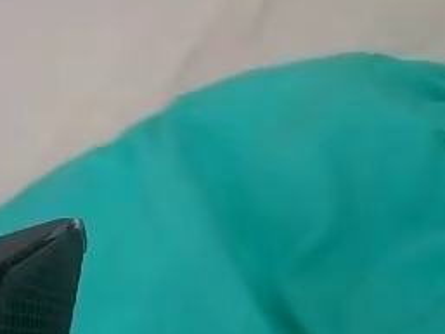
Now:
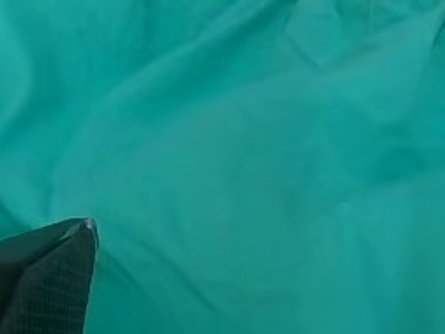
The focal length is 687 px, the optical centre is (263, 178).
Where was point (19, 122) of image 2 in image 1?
[316, 255]
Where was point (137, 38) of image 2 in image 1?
[421, 203]
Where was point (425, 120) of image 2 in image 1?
out of view
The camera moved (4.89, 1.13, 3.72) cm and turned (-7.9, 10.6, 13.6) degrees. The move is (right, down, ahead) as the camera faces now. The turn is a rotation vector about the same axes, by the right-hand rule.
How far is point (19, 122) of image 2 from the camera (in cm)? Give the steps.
In image 1: (316, 255)
Lens distortion: small
Without the rotation = (316, 255) rotated by (7.9, -10.6, -13.6) degrees = (195, 161)
Disparity in x = 195 - 19 = 176 px
Pixels from centre = 195 - 263 = -68 px
Depth = (focal length * move right - pixels from centre * move ahead) / disparity = (687 * 4.89 - (-68) * 3.72) / 176 = (3359.43 - (-252.96)) / 176 = 3612.39 / 176 = 20.5 cm
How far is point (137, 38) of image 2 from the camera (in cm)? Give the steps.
In image 1: (421, 203)
Lens distortion: small
Without the rotation = (421, 203) rotated by (7.9, -10.6, -13.6) degrees = (283, 87)
Disparity in x = 283 - 137 = 146 px
Pixels from centre = 283 - 263 = 20 px
Depth = (focal length * move right - pixels from centre * move ahead) / disparity = (687 * 4.89 - 20 * 3.72) / 146 = (3359.43 - 74.4) / 146 = 3285.03 / 146 = 22.5 cm
